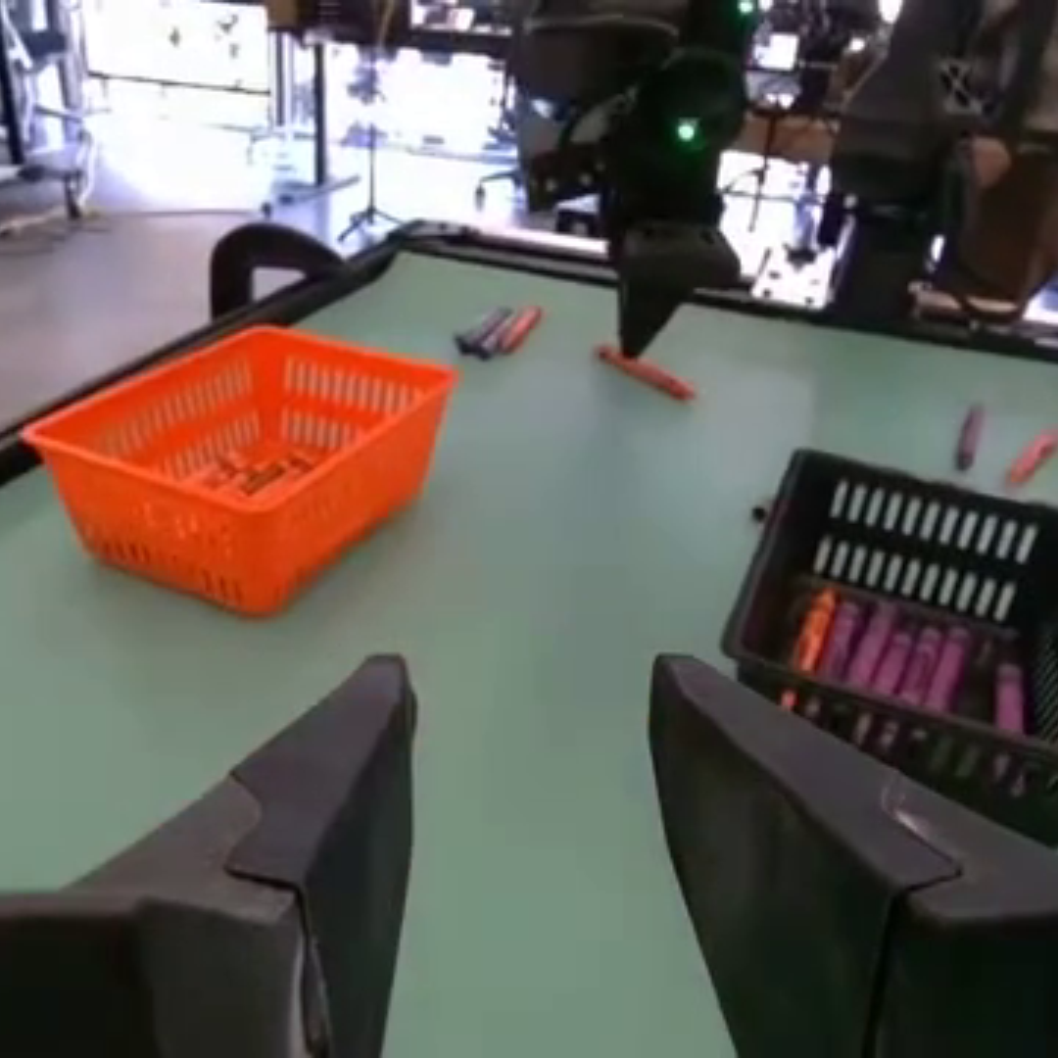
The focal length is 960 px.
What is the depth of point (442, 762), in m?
0.316
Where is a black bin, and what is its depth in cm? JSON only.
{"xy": [980, 562], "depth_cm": 38.3}
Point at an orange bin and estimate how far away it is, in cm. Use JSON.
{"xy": [230, 465], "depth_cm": 46.3}
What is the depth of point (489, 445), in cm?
52.6
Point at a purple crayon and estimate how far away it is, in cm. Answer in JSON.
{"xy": [877, 636], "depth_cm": 36.5}
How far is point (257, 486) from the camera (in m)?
0.450
